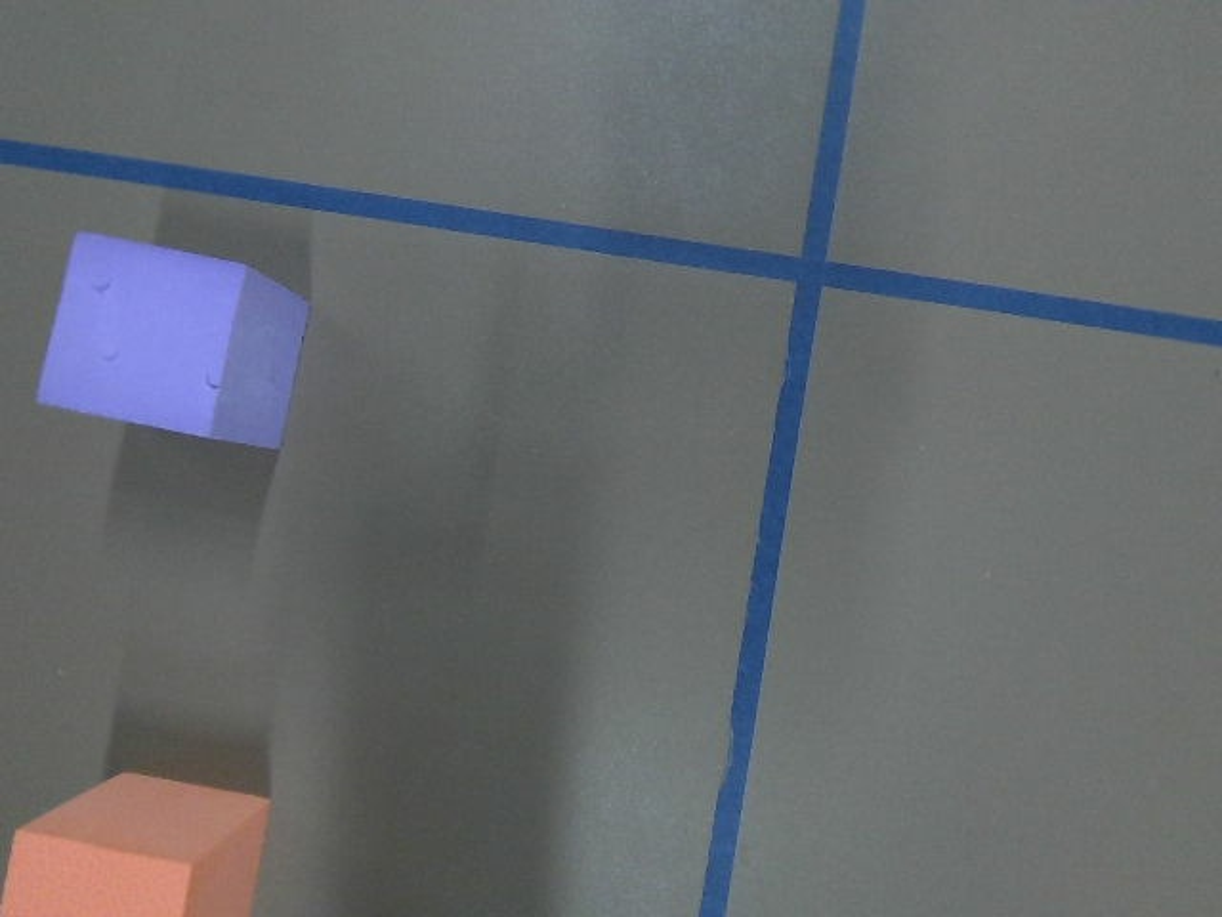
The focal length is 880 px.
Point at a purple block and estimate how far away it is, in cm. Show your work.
Position in the image: (172, 339)
Endpoints: (157, 427), (193, 255)
Size in the image = √((193 − 157)² + (427 − 255)²) = 176 px
Real size ≈ 6.0 cm
Depth = focal length × real size / size in the image = 880 × 6.0 / 176 = 30.0 cm
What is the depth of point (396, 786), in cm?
34.8
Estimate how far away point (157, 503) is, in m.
0.35
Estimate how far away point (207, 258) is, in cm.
29.9
